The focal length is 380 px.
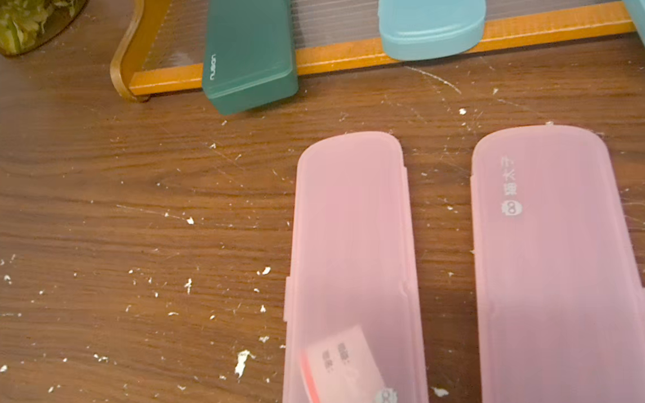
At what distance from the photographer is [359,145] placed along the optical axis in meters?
0.271

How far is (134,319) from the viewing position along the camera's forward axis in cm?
27.2

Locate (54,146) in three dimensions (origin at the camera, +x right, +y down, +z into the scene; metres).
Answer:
(-0.287, -0.054, 0.408)

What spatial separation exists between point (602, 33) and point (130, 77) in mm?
394

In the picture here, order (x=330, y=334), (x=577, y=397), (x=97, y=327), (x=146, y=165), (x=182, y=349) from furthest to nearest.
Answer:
(x=146, y=165), (x=97, y=327), (x=182, y=349), (x=330, y=334), (x=577, y=397)

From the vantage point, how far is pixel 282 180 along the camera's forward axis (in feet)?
0.982

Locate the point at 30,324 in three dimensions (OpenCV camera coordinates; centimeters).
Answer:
(-23.2, 9.1, 29.6)

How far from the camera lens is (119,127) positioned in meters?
0.392

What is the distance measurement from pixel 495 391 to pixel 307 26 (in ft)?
1.058

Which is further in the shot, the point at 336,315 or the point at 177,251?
the point at 177,251

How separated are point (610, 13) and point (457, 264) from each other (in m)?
0.193

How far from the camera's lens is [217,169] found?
324mm

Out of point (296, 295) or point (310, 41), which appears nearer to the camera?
point (296, 295)

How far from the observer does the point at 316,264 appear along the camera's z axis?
0.759 feet

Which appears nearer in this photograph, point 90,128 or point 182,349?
point 182,349

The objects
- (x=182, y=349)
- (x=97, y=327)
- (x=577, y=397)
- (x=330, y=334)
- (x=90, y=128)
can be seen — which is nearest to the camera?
(x=577, y=397)

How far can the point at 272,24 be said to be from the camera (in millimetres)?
319

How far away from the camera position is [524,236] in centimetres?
20.9

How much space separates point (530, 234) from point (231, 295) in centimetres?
19.0

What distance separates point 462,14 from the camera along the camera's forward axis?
27.5 cm

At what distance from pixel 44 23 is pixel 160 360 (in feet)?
1.518

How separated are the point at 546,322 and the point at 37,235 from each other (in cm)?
40.5

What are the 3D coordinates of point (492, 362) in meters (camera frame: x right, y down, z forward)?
(0.083, 0.074, 0.183)
